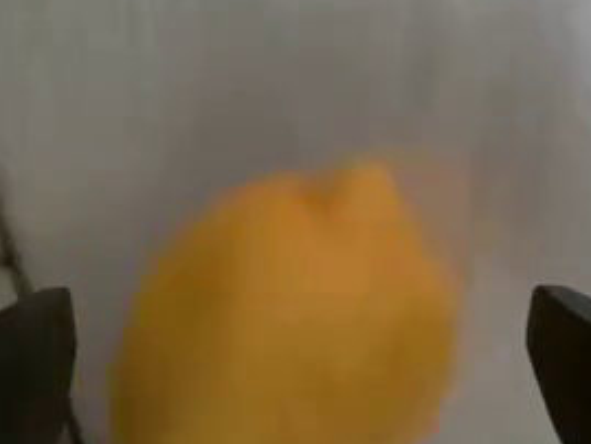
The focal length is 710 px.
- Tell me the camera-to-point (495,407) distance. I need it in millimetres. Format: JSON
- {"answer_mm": 155}
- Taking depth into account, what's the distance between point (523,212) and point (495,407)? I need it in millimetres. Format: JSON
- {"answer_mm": 43}
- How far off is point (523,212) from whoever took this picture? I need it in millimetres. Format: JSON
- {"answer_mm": 144}
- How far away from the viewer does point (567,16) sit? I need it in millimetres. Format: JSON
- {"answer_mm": 133}
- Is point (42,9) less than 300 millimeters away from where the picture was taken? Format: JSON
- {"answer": true}
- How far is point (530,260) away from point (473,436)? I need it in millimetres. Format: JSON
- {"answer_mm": 41}
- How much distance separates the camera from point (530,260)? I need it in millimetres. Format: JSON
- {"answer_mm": 146}
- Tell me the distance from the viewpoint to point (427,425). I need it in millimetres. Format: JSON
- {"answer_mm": 157}
